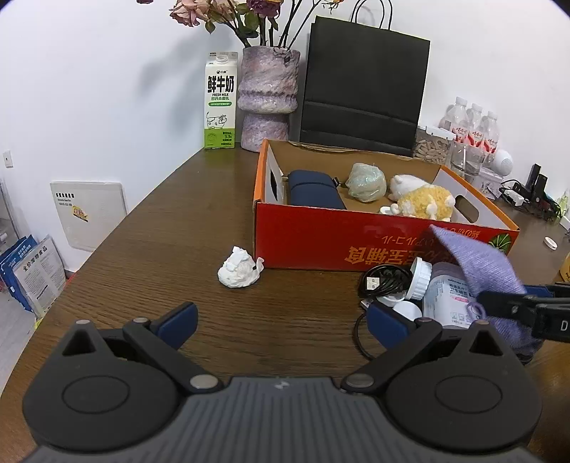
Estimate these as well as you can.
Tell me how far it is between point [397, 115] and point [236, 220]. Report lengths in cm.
roughly 42.3 cm
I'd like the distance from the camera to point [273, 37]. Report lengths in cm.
Around 43.7 cm.
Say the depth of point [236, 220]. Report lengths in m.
Point [236, 220] sits about 0.331 m away.
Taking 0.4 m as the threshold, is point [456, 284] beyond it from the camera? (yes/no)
No
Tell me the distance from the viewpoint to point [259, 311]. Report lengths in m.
Close to 0.216 m.
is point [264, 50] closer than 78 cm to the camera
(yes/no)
Yes
